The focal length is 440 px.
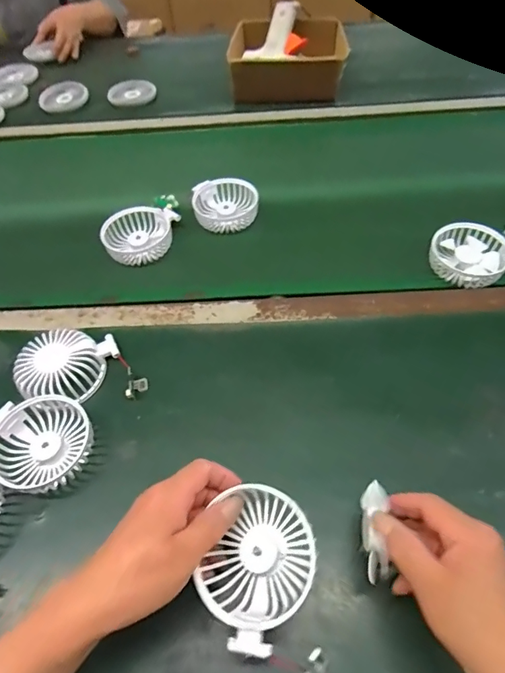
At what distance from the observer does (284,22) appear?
84.8 cm

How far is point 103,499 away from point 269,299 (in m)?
0.286

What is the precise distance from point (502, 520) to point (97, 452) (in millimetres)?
374

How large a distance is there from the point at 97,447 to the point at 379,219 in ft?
1.589

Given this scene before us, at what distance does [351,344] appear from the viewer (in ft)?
1.570

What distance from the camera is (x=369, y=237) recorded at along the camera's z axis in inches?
24.82

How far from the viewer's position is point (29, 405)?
445mm

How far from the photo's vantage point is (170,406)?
468 millimetres

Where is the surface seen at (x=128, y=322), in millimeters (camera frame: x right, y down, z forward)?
(-148, -17, 528)

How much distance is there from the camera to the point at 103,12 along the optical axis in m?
1.070

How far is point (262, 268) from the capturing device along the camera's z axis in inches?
23.96

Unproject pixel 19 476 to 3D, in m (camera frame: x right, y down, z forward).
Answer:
(-0.217, 0.131, 0.414)

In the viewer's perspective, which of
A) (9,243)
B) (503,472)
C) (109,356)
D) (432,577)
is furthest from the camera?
(9,243)

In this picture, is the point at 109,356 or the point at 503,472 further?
the point at 109,356

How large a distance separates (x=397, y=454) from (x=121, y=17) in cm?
126.3

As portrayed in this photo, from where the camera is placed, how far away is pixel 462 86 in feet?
2.781

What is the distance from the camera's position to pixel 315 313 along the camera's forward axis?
0.525m

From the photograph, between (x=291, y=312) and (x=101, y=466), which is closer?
(x=101, y=466)

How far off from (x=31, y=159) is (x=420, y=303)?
683mm

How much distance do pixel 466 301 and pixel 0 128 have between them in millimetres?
828

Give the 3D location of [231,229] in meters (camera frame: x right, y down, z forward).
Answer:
(-0.029, -0.146, 0.609)

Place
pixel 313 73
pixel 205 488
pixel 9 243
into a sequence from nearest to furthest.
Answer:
pixel 205 488, pixel 9 243, pixel 313 73

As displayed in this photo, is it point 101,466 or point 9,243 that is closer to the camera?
point 101,466
